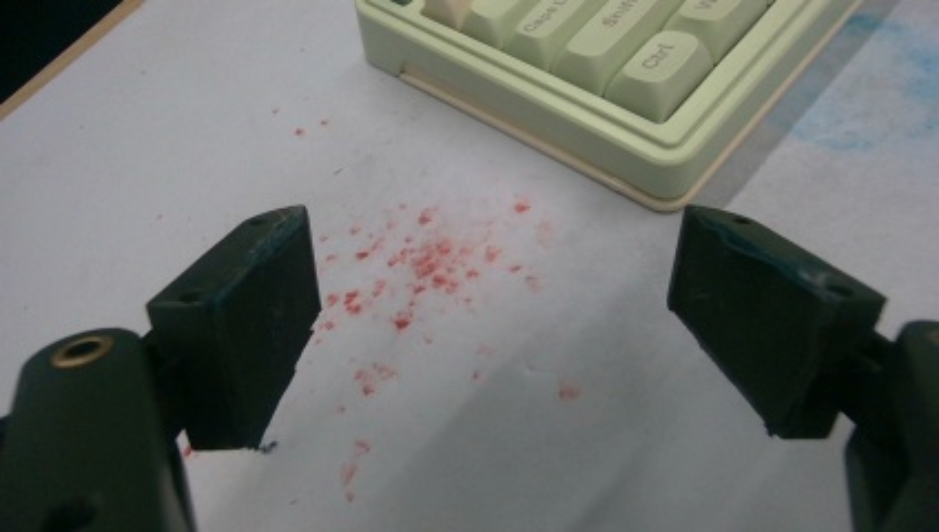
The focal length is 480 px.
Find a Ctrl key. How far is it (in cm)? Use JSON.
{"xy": [669, 65], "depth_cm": 11.8}
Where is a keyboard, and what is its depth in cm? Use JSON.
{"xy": [630, 83], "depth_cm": 12.1}
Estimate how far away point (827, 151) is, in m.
0.125
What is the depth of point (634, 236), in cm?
13.2
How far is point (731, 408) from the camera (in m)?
0.106
